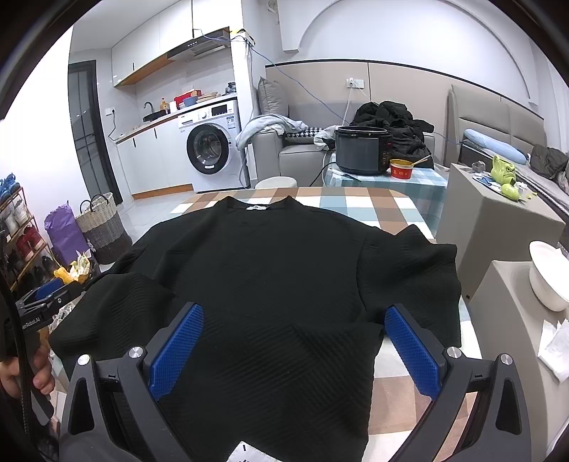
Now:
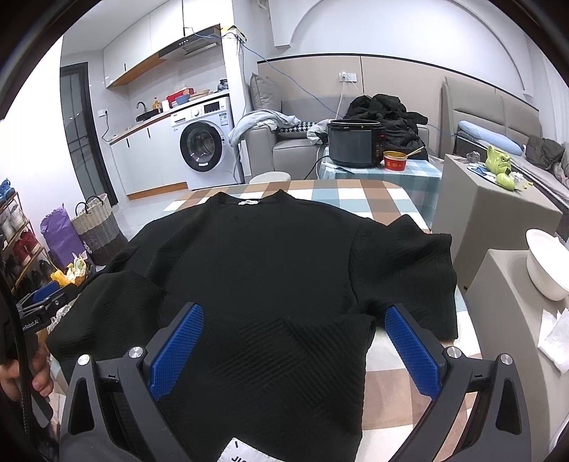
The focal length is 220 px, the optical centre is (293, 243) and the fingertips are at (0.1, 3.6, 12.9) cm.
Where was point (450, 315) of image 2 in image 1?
[454, 324]
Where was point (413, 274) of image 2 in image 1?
[419, 283]
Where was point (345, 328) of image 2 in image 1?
[354, 336]
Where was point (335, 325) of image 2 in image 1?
[345, 333]
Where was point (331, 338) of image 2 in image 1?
[340, 345]
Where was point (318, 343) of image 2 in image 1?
[328, 349]
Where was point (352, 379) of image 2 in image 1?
[361, 384]
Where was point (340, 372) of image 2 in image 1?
[348, 378]
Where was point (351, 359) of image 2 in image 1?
[360, 366]
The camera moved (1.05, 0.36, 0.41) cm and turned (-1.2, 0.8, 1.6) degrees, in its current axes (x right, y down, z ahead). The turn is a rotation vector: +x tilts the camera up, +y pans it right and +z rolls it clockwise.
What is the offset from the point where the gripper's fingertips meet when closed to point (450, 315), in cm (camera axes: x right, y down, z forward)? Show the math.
Match in image 1: (454, 324)
Lens distortion: too large to triangulate
Estimated depth ~ 22.5 cm
Right of the camera ~ 20.9 cm
Down from the camera ~ 9.6 cm
Offset = (right, down, depth) - fingertips = (20.9, 9.6, 22.5) - (0.1, 3.6, 12.9) = (20.8, 6.0, 9.6) cm
Between the fingers? no
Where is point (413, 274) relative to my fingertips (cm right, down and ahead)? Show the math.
Match in image 1: (419, 283)
Lens distortion: too large to triangulate
Estimated depth ~ 28.5 cm
Right of the camera ~ 17.5 cm
Down from the camera ~ 4.5 cm
Offset = (right, down, depth) - fingertips = (17.5, 4.5, 28.5) - (0.1, 3.6, 12.9) = (17.4, 0.9, 15.6) cm
Between the fingers? no
